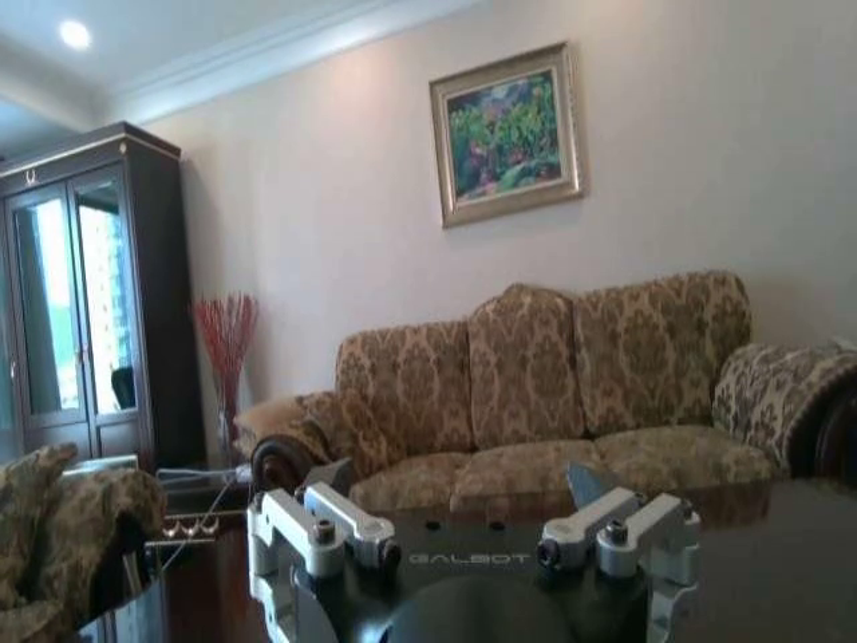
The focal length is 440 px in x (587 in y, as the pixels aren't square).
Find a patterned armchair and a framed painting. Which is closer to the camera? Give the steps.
Patterned armchair: at (640, 382), depth ≈ 195.4 cm
Framed painting: at (504, 114), depth ≈ 245.4 cm
Comparison: 195.4 < 245.4
Closer: patterned armchair
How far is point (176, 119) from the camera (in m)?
3.02
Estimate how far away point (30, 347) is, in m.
2.81
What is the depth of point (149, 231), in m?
2.66
